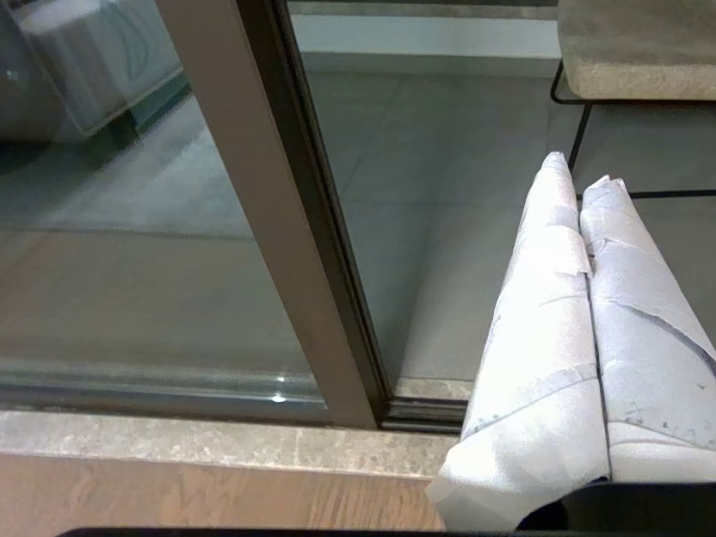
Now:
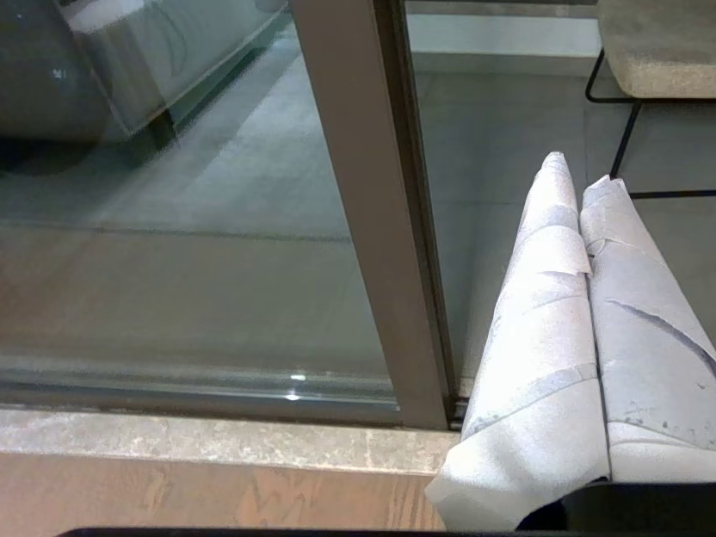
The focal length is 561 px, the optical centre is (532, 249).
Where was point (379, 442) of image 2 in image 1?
[308, 441]
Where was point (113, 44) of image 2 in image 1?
[68, 45]
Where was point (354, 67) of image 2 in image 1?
[229, 67]
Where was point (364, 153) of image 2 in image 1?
[252, 153]
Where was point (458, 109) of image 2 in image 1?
[422, 111]
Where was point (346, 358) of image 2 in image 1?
[284, 357]
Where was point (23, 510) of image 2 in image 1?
out of view
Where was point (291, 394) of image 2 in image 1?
[223, 393]
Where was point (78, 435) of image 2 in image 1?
[10, 434]
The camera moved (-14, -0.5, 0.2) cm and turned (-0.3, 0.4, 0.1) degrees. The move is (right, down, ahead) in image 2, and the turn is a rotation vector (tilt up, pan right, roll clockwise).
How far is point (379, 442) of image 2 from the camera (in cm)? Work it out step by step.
Match in image 1: (308, 441)
Lens distortion: small
With the camera's turn undone = (308, 441) rotated by (0.3, -0.4, -0.1) degrees = (304, 439)
Parallax in x = 304 - 379 = -75 px
Pixels from centre = 304 - 532 = -228 px
Depth = (focal length * move right - pixels from centre * move ahead) / parallax = (561 * (-14) - (-228) * 0.2) / (-75) = (-7854 - (-45.6)) / (-75) = -7808.4 / (-75) = 104.1 cm
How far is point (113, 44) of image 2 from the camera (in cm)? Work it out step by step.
Match in image 1: (68, 45)
Lens distortion: too large to triangulate
Depth by eye ≈ 141.1 cm
